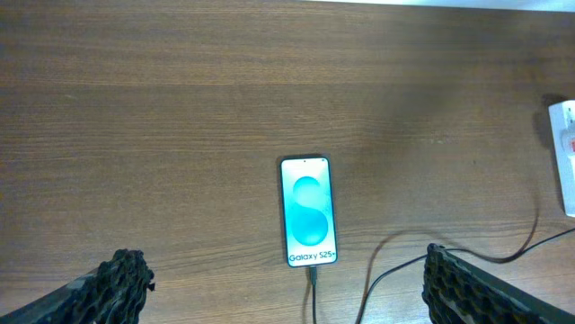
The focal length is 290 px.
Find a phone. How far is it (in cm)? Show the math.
Location: (304, 170)
Endpoints: (304, 157), (313, 264)
Size in pixels = √((313 − 304)² + (264 − 157)²) = 107 px
True size ≈ 15.9 cm
Depth = focal length × true size / size in pixels = 290 × 15.9 / 107 = 43.1 cm
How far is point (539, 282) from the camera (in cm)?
49.3
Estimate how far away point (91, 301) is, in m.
0.069
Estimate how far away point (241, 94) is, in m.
0.453
